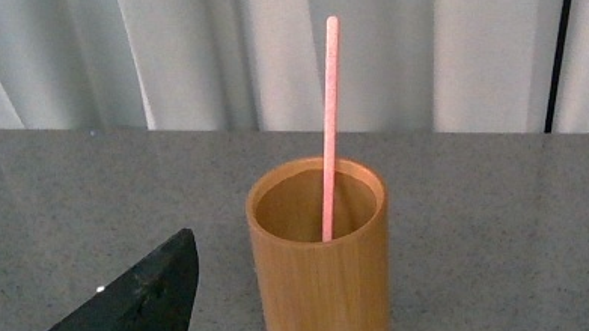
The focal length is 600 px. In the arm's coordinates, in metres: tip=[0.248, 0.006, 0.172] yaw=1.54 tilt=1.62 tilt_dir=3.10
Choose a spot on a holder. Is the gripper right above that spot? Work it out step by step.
Holder: pixel (317, 306)
Where the gripper would land: below the picture
Offset right in the picture: about -0.050 m
Offset up in the picture: about 0.170 m
Picture right, in the arm's axes = (cos(yaw), sin(yaw)) = (cos(1.54), sin(1.54)) = (0.031, 1.000)
Picture up, in the arm's axes = (-sin(yaw), cos(yaw)) = (-1.000, 0.031)
Move = offset right * picture right + offset up * picture up = -0.050 * (0.031, 1.000) + 0.170 * (-1.000, 0.031) = (-0.172, -0.045) m
Goal = tip + move = (0.248, 0.006) + (-0.172, -0.045) = (0.076, -0.039) m
Distance to move = sqrt((-0.172)^2 + (-0.045)^2) = 0.178 m
Lined up (within 0.02 m)? 0.178 >= 0.02, so no
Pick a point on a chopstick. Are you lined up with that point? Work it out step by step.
Chopstick: pixel (329, 128)
Where the gripper would land: below the picture
Offset right in the picture: about -0.045 m
Offset up in the picture: about 0.247 m
Picture right, in the arm's axes = (cos(yaw), sin(yaw)) = (cos(1.54), sin(1.54)) = (0.031, 1.000)
Picture up, in the arm's axes = (-sin(yaw), cos(yaw)) = (-1.000, 0.031)
Move = offset right * picture right + offset up * picture up = -0.045 * (0.031, 1.000) + 0.247 * (-1.000, 0.031) = (-0.248, -0.037) m
Goal = tip + move = (0.248, 0.006) + (-0.248, -0.037) = (0.000, -0.031) m
Distance to move = sqrt((-0.248)^2 + (-0.037)^2) = 0.251 m
Lined up (within 0.02 m)? 0.251 >= 0.02, so no
